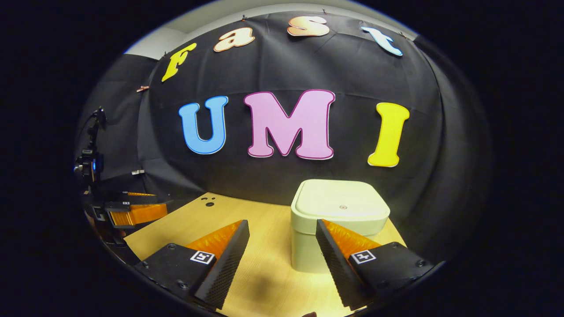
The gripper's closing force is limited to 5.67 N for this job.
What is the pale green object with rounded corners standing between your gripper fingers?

It is a small pale green bin or container with a lid.

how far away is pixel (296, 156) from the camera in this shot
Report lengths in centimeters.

Looks like 57.1 centimetres.

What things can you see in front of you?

Colourful letters, a black cloth backdrop, a lidded container, a light wood surface and gripper fingers.

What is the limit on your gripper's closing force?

5.67 N

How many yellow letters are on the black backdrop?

Two yellow letters.

